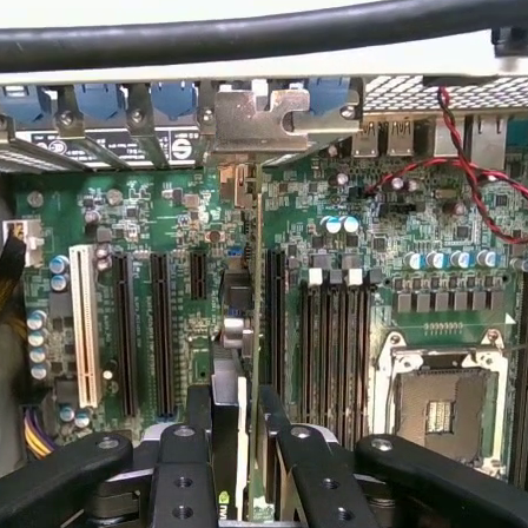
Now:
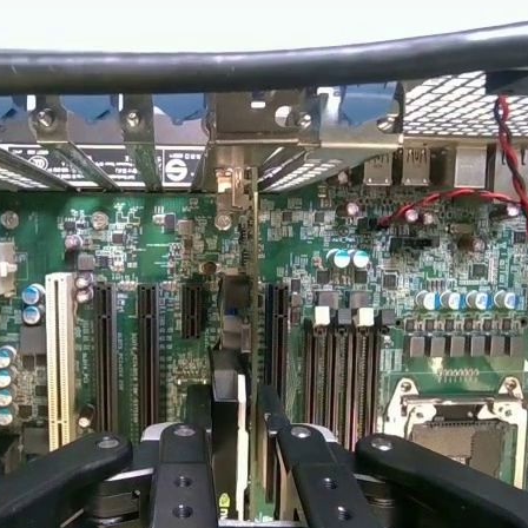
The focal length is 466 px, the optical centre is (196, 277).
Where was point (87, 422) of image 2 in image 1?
[111, 375]
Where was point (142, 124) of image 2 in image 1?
[144, 120]
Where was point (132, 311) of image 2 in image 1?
[146, 277]
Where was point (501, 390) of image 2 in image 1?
[484, 341]
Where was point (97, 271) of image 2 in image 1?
[114, 242]
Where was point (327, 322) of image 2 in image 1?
[320, 282]
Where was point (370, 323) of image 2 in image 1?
[359, 282]
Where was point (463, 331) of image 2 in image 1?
[448, 288]
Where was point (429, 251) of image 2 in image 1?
[416, 215]
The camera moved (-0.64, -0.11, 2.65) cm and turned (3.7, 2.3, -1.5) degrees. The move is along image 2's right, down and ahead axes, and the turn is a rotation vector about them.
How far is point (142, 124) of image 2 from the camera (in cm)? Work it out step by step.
In image 1: (144, 120)
Lens distortion: small
With the camera's turn undone = (144, 120) rotated by (-3.7, -2.3, 1.5) degrees = (130, 151)
Shift in y = 151 - 124 = 27 px
Pixels from centre = 151 - 277 = -126 px
Depth = (focal length · move down - pixels from centre · move ahead) / shift = (466 · (-0.11) - (-126) · 2.65) / 27 = (-51.26 - (-333.9)) / 27 = 282.64 / 27 = 10.5 cm
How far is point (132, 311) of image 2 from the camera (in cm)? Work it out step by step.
In image 1: (146, 277)
Lens distortion: small
With the camera's turn undone = (146, 277) rotated by (-3.7, -2.3, 1.5) degrees = (126, 306)
Shift in x = 126 - 132 = -6 px, too small to triangulate
Estimated depth ≈ 22.2 cm
